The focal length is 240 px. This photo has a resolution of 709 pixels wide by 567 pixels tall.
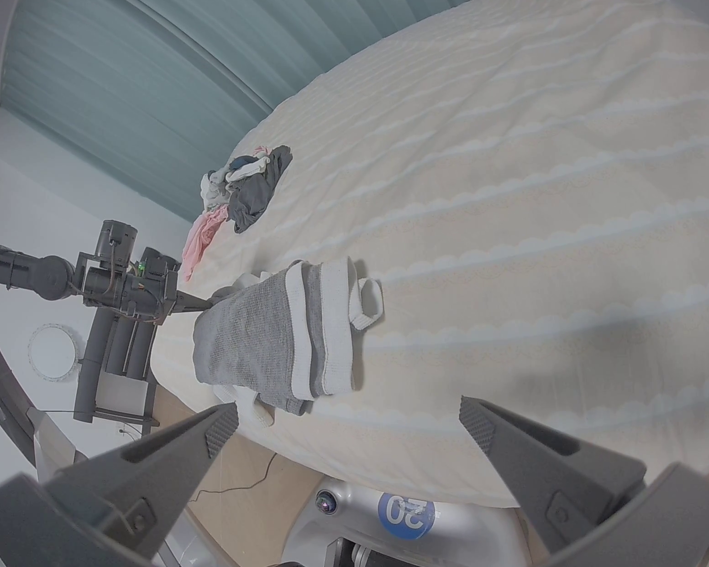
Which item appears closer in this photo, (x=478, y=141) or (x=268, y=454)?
(x=478, y=141)

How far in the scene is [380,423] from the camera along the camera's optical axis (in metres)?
0.21

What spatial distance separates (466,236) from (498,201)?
5.5 cm

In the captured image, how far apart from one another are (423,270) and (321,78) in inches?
49.08

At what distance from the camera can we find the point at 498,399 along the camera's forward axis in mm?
161

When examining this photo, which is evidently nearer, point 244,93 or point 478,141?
point 478,141

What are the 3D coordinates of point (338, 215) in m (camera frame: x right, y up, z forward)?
(-0.024, 0.108, 0.366)

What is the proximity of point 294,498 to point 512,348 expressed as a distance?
93.6 cm

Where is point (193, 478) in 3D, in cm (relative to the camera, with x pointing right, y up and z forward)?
(-4.7, -5.7, 4.7)

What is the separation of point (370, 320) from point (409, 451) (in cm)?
13.8

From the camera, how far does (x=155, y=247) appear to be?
1.89m

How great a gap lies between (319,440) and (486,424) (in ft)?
0.77

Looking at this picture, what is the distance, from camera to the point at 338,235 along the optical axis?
0.35 meters

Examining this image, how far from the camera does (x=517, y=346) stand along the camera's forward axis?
6.66 inches

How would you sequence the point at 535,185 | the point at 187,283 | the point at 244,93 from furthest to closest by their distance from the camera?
the point at 244,93
the point at 187,283
the point at 535,185

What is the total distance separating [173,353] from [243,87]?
5.162ft

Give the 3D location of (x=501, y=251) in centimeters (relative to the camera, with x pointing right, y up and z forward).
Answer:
(14.4, 3.1, 20.7)

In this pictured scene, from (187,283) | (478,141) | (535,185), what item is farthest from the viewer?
(187,283)

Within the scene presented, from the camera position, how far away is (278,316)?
271 millimetres

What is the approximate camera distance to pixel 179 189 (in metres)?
1.81

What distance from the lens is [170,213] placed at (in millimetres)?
2015

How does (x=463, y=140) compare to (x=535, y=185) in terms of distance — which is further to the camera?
(x=463, y=140)

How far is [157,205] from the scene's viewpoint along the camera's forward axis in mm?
1902
